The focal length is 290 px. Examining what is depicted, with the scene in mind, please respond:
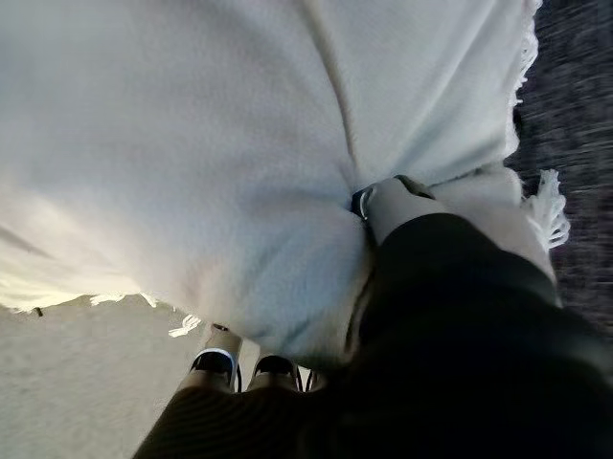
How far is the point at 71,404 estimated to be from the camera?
271 mm

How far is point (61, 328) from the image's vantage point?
0.27 meters

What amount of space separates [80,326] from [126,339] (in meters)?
0.04

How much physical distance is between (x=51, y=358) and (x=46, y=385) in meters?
0.02

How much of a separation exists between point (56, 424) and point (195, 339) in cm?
13.4

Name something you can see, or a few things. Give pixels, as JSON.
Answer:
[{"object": "cushion", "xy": [192, 142]}]

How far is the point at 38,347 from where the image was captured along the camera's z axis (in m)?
0.26

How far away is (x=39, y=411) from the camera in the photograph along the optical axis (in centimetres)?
25.7

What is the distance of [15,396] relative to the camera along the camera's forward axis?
248 millimetres

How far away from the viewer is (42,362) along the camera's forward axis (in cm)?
26.0

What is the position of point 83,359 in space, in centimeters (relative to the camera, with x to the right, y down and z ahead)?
(-20.4, 11.9, 27.8)

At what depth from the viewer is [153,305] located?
1.015ft

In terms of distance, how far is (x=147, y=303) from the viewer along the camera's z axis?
308 mm

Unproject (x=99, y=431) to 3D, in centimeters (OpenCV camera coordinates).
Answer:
(-19.3, 19.1, 28.1)
